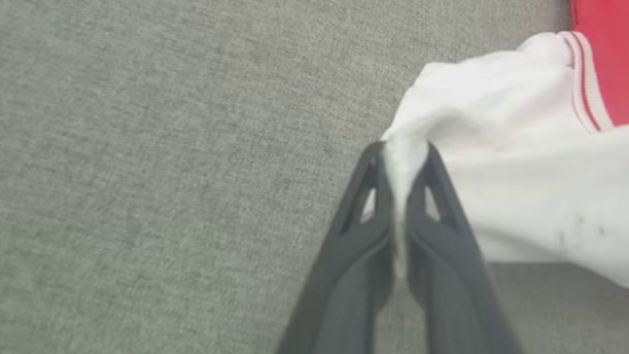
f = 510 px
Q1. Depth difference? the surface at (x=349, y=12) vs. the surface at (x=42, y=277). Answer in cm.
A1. My estimate is 5.4 cm.

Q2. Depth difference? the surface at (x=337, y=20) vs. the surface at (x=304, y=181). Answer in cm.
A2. My estimate is 3.2 cm.

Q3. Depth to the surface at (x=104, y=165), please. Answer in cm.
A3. The depth is 16.1 cm.

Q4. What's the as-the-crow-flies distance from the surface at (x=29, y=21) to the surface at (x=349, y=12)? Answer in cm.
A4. Just about 10.9 cm.

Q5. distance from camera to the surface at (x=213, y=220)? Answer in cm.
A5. Somewhere near 15.9 cm.

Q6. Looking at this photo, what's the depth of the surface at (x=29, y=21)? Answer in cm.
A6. 17.7 cm.

